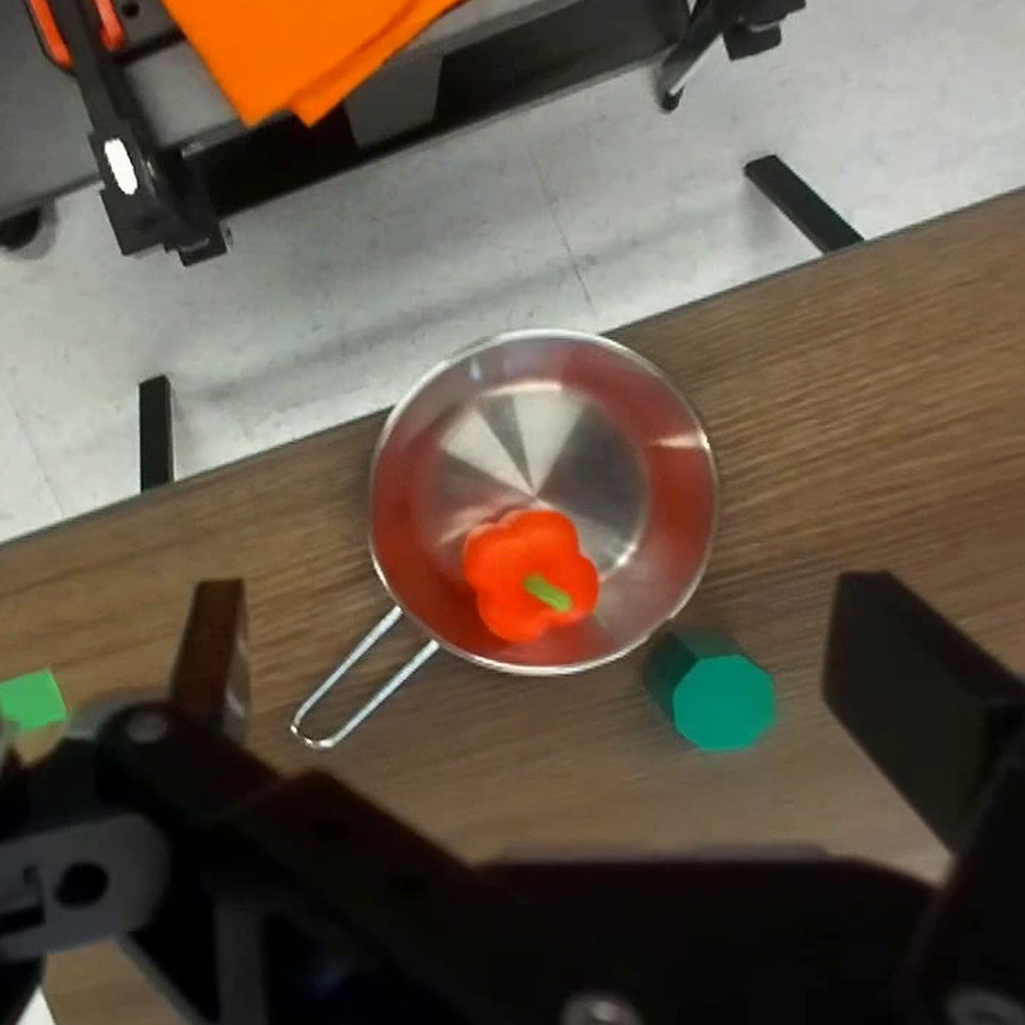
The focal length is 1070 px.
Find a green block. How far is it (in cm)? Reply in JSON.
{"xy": [723, 703], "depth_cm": 41.5}
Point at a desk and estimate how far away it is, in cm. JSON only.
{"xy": [948, 396], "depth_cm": 44.0}
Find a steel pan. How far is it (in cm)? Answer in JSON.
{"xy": [586, 463], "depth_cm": 44.8}
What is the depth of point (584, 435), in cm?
44.5
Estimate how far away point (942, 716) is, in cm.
13.3
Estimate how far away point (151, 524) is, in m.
0.466
